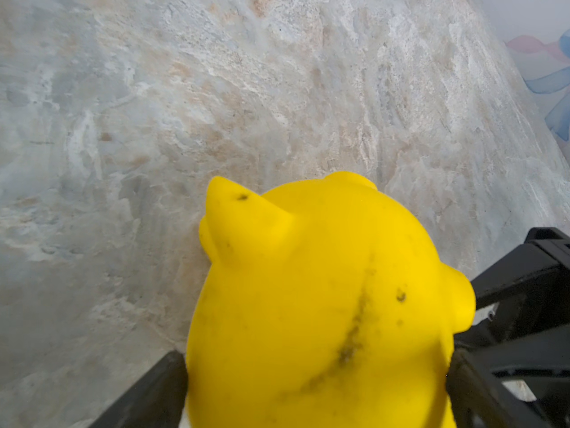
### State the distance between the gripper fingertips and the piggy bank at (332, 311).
0.022 m

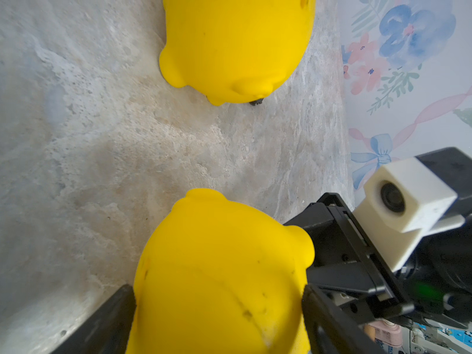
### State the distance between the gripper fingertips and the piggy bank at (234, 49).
0.122 m

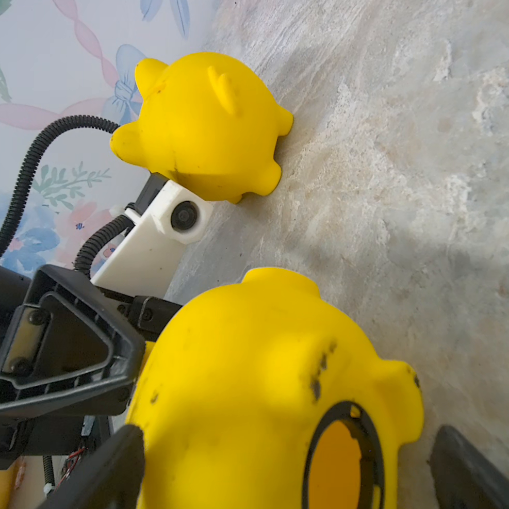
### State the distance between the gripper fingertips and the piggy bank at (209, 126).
0.194 m

